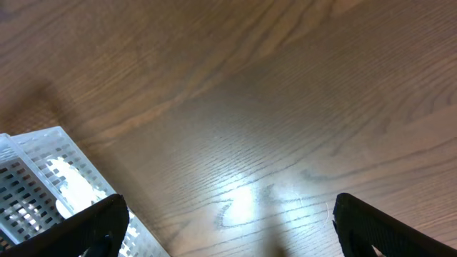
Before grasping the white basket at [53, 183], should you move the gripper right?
No.

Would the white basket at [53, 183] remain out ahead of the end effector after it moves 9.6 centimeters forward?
Yes.

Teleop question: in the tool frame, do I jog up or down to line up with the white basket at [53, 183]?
Down.

